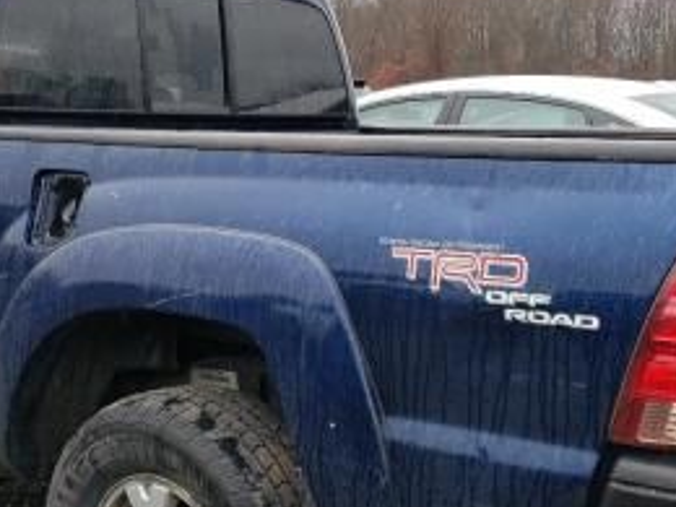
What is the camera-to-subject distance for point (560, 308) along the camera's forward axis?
7.45 feet

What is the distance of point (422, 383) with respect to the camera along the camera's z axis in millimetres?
2450

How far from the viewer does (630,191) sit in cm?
226

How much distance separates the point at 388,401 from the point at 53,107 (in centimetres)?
173

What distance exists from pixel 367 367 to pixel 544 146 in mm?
533

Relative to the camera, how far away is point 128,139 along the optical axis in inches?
120

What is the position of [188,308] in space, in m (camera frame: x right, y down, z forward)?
(-0.32, 0.12, 2.79)

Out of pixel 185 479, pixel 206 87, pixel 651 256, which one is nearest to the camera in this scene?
pixel 651 256

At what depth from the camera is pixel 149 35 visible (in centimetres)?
409

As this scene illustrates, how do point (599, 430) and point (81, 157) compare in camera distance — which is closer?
point (599, 430)

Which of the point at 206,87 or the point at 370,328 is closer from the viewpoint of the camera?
the point at 370,328

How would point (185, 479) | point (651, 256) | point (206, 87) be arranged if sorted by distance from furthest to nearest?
1. point (206, 87)
2. point (185, 479)
3. point (651, 256)

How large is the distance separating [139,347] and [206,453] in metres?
0.51

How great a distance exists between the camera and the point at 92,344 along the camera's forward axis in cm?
324

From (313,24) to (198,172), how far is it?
2032 millimetres

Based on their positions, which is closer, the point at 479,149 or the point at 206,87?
the point at 479,149

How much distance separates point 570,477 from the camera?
7.47ft

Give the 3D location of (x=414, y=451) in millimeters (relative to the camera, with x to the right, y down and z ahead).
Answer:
(145, 375, 2464)

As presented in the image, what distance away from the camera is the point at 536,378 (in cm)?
231

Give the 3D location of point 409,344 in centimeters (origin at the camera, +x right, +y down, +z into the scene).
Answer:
(13, 17, 245)

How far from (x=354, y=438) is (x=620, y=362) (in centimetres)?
57

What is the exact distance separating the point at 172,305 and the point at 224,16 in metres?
1.79

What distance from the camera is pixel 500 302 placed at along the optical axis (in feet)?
7.65
